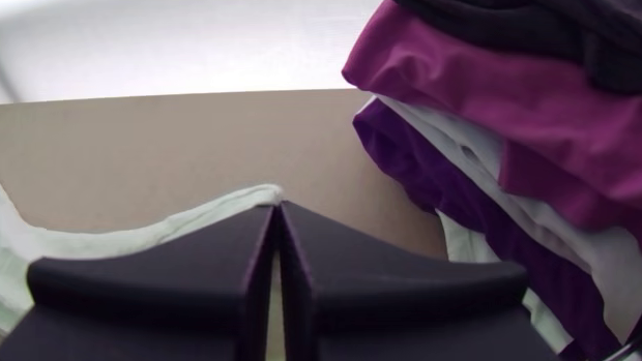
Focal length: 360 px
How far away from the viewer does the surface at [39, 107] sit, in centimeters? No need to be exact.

approx. 45 cm

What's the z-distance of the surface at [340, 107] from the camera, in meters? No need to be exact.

approx. 0.41 m

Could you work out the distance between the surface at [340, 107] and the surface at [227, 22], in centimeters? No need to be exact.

approx. 20 cm

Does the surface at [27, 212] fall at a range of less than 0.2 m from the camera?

nope

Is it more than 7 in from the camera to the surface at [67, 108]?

yep

